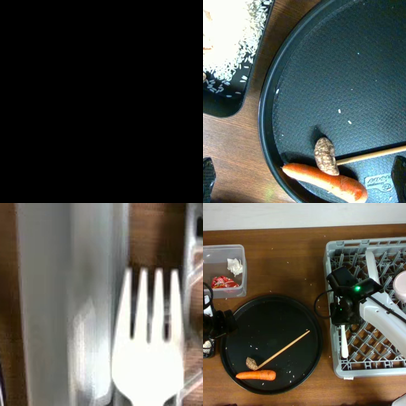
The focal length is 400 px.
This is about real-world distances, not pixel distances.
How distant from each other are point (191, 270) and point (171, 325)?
0.025 m

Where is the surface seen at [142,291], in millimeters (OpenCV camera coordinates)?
(18, -6, 168)

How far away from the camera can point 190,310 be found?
0.576ft

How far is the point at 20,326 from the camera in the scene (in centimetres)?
19.5

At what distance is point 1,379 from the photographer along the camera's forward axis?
20.3 centimetres

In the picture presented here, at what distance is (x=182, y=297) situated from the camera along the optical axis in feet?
0.559

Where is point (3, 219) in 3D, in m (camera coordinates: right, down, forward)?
(-0.042, -0.037, 0.184)

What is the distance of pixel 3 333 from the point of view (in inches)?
7.78

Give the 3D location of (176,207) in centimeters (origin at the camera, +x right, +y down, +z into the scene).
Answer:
(3.2, -4.0, 16.6)

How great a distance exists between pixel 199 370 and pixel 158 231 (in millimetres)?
66

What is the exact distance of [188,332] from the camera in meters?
0.178

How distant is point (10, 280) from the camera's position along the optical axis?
0.623ft

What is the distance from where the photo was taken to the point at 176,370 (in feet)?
0.525

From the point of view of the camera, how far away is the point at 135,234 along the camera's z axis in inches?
6.73
